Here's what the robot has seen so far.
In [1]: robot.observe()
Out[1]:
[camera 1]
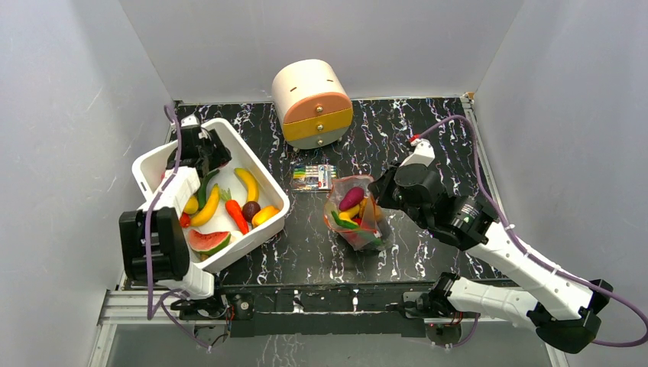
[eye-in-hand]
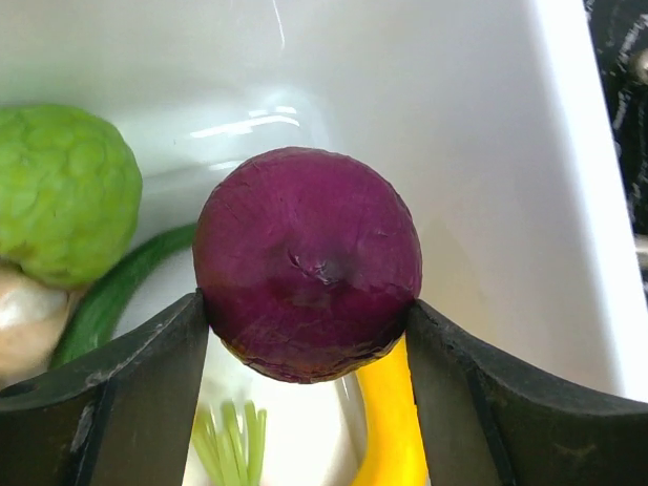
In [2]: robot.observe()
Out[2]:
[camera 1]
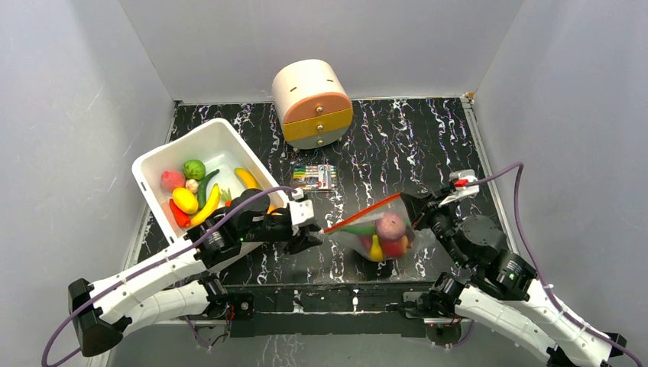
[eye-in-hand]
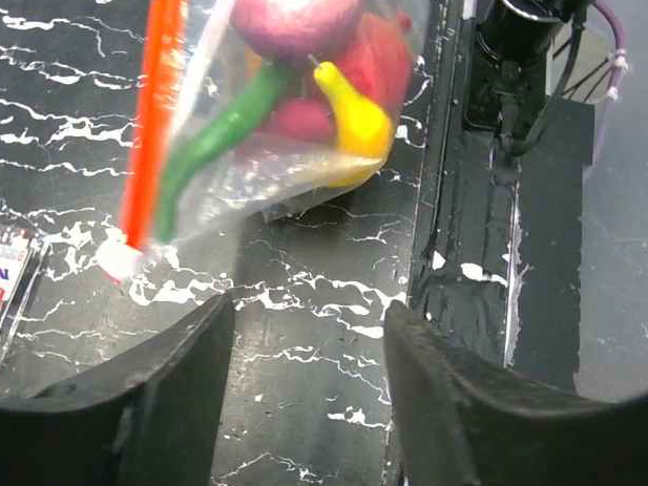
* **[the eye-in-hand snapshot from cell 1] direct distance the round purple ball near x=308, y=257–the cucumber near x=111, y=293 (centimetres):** 12.3
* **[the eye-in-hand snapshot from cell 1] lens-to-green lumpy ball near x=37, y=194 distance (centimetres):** 15.1
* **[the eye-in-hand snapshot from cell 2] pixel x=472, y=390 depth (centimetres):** 7.3
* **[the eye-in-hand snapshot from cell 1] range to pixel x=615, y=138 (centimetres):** 31.6
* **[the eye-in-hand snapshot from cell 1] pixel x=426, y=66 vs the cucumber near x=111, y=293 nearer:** pixel x=426, y=66
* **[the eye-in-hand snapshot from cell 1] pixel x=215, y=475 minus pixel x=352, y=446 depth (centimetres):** -4.4
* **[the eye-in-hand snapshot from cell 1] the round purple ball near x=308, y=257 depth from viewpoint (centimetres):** 12.1
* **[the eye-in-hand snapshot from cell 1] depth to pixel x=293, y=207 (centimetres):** 12.6
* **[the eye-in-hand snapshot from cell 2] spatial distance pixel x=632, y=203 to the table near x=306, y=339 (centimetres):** 29.6
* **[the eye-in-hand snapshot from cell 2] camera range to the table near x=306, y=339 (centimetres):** 34.3
